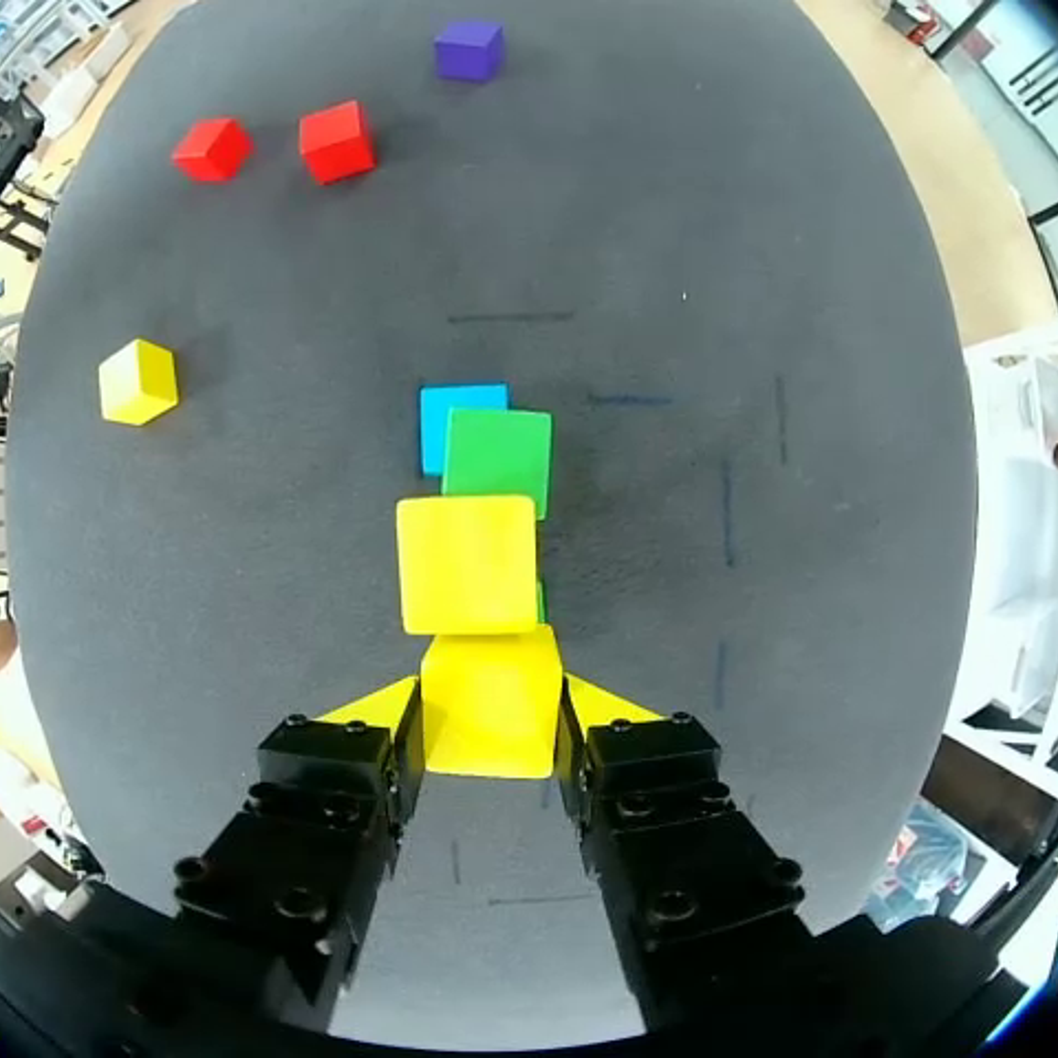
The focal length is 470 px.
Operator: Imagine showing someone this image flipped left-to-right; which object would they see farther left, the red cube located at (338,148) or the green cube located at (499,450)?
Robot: The green cube.
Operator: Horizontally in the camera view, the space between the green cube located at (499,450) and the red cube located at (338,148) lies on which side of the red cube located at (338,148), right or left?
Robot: Right.
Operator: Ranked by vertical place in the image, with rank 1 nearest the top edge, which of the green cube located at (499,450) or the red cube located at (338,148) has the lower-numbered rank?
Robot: The red cube.
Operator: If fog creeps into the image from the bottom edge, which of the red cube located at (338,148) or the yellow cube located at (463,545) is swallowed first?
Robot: The yellow cube.
